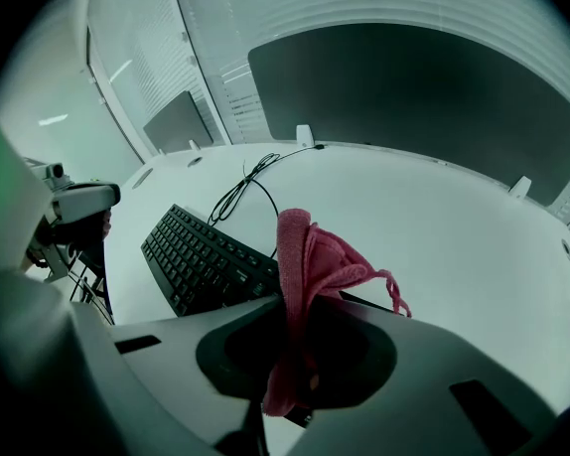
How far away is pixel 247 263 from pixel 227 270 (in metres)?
0.027

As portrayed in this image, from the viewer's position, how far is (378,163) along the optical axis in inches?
9.76

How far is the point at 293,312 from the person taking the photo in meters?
0.093

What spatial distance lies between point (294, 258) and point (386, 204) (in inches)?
6.95

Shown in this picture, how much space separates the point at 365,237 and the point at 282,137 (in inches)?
13.61

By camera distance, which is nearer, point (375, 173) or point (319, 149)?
point (375, 173)

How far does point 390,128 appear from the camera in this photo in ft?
0.723

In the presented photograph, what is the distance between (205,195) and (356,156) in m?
0.357

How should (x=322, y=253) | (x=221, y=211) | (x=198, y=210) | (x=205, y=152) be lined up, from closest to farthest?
(x=322, y=253) < (x=221, y=211) < (x=198, y=210) < (x=205, y=152)

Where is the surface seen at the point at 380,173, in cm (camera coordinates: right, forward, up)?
(17.3, 23.1, 10.0)

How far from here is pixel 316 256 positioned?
10.4cm

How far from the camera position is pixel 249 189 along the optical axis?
297mm

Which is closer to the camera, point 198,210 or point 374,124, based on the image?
point 374,124

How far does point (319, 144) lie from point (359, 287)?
0.336 metres

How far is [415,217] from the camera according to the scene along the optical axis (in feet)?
0.536

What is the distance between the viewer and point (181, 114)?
47.2 cm

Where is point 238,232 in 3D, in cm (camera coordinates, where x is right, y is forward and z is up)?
(-7.2, 23.2, -0.8)

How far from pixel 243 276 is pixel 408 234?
20.6 centimetres

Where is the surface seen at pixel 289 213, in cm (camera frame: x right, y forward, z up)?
(0.3, 11.3, 1.1)

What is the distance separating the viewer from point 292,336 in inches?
3.67

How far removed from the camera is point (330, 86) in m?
0.216

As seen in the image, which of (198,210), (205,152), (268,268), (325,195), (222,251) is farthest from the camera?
(205,152)

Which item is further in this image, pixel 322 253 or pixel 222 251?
pixel 222 251
